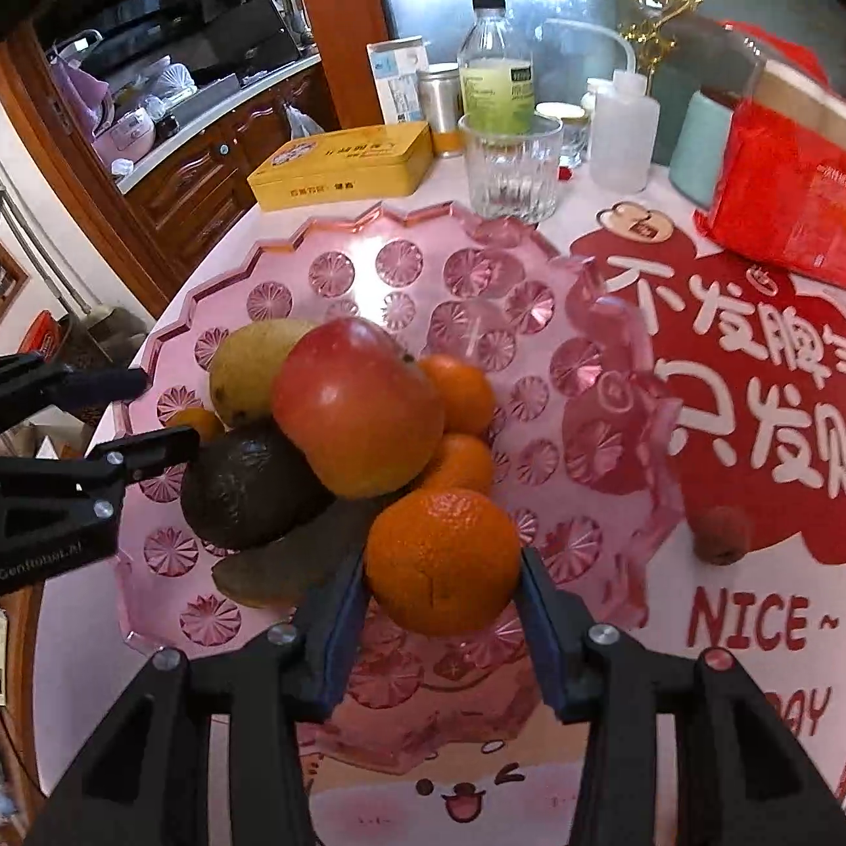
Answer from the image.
Query: Horizontally speaking, is the small reddish fruit seen at (x=720, y=534) between the yellow-green pear and the right edge of the image?
Result: yes
Query: If a vertical line swept across the image from left to right, which would it hit last: the small reddish fruit seen at (x=720, y=534) or the dark avocado?
Result: the small reddish fruit
Query: In top-left-origin pixel coordinates, is the y of the yellow-green pear minus the y of the brown kiwi positive or negative?
Result: negative
Query: If the yellow-green pear were pushed sideways toward the image's nearest edge, would it go left or right?
Result: left
Query: If this photo were rotated 180 degrees, would the dark avocado end up right of centre?
Result: yes
